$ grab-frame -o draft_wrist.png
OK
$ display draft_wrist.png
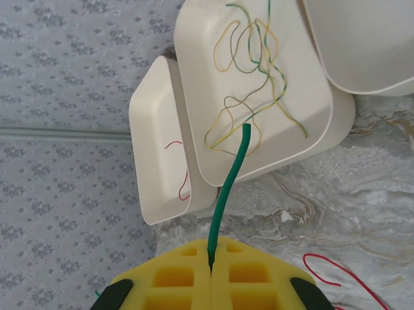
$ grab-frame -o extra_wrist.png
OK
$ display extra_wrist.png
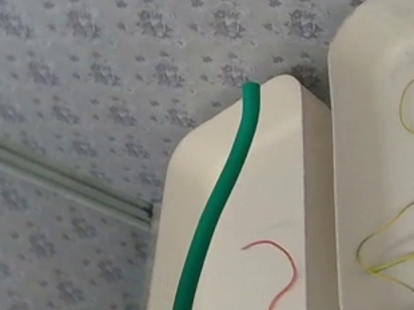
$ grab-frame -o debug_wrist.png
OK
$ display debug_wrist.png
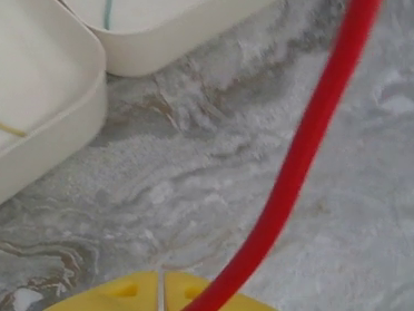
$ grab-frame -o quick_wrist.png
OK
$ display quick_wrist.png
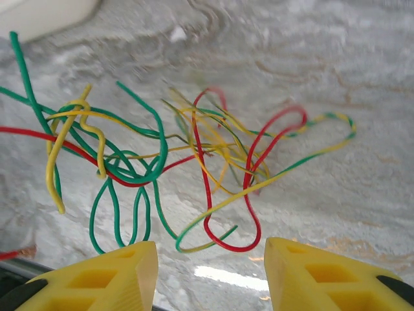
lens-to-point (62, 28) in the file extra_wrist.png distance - 62.8 cm
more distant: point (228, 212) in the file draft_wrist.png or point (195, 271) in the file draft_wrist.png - point (228, 212) in the file draft_wrist.png
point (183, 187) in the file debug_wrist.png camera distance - 36.9 cm
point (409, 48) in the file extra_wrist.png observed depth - 58.9 cm
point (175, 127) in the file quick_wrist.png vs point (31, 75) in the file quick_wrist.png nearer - point (175, 127) in the file quick_wrist.png
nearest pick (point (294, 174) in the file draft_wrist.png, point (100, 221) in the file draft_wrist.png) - point (294, 174) in the file draft_wrist.png
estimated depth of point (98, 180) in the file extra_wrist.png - 91.1 cm
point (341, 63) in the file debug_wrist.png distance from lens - 5.4 cm
